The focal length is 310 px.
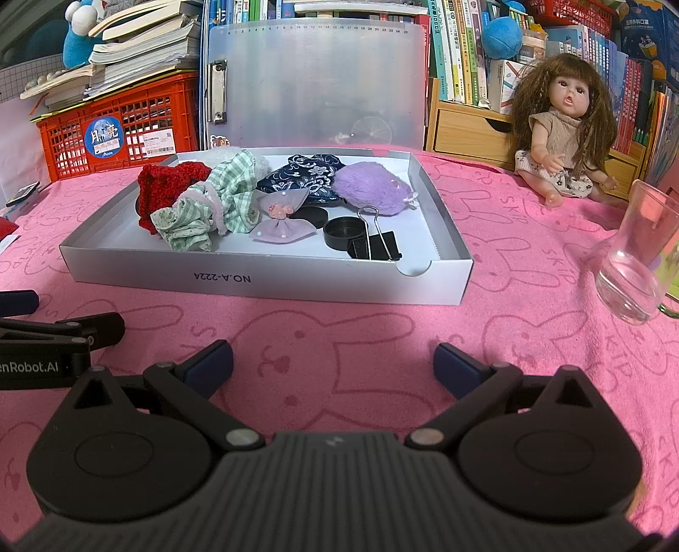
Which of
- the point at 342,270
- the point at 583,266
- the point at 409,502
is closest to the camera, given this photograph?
the point at 409,502

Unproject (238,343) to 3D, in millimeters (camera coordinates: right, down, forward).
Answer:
(-53, 40, 164)

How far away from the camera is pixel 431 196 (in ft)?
0.867

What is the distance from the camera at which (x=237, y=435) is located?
56 millimetres

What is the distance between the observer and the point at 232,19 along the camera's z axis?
13.48 inches

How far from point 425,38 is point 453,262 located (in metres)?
0.392

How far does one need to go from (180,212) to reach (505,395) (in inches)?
8.68

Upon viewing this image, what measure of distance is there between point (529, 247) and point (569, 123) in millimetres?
268

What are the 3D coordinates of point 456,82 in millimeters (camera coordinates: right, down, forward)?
(211, -326, 451)

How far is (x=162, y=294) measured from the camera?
0.627 ft

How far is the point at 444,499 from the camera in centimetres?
3.8

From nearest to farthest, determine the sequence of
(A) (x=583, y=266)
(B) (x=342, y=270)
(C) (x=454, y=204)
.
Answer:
1. (B) (x=342, y=270)
2. (A) (x=583, y=266)
3. (C) (x=454, y=204)

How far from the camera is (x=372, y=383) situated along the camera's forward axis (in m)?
0.147

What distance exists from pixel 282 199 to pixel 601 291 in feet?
0.949

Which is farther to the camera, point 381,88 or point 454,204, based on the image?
point 381,88

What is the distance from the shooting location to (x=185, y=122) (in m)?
0.412

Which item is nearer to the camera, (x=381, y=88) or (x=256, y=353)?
(x=256, y=353)

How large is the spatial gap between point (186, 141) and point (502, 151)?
1.679 ft

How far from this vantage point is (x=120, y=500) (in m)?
0.032

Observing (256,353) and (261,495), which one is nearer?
(261,495)

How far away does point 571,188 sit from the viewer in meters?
0.367

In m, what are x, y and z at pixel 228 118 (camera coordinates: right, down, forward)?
(-0.156, -0.221, 0.407)

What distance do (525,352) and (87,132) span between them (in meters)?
0.691
